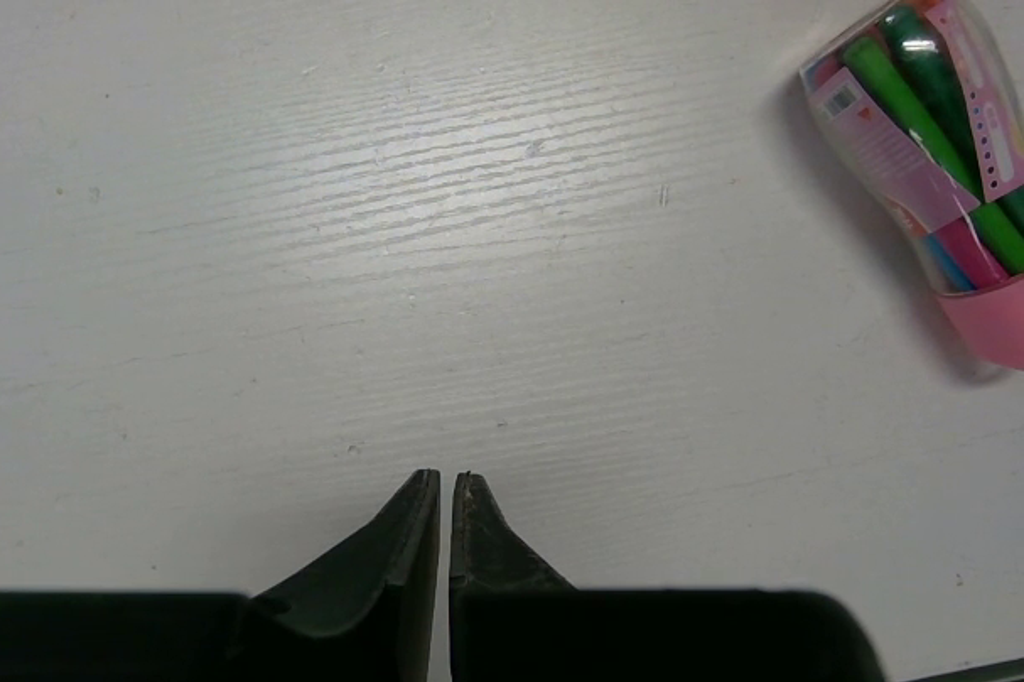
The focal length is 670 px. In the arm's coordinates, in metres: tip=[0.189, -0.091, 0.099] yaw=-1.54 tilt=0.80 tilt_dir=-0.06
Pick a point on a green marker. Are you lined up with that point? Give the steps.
Green marker: at (864, 58)
Where the gripper would land, going straight down: (436, 436)
Gap right in the image: about 0.128 m
Gap up in the image: about 0.117 m
Image right, in the arm's axes = (cos(yaw), sin(yaw)) = (cos(-1.54), sin(-1.54)) = (0.031, -1.000)
Image up, in the arm's axes = (-sin(yaw), cos(yaw)) = (1.000, 0.031)
Move = gap right * image right + gap up * image up = 0.128 * (0.031, -1.000) + 0.117 * (1.000, 0.031) = (0.121, -0.124) m
Target = tip + move = (0.189, -0.091) + (0.121, -0.124) = (0.310, -0.215) m
Length of the move = sqrt(0.121^2 + (-0.124)^2) = 0.173 m
Lined up (within 0.02 m)? 0.173 >= 0.02, so no
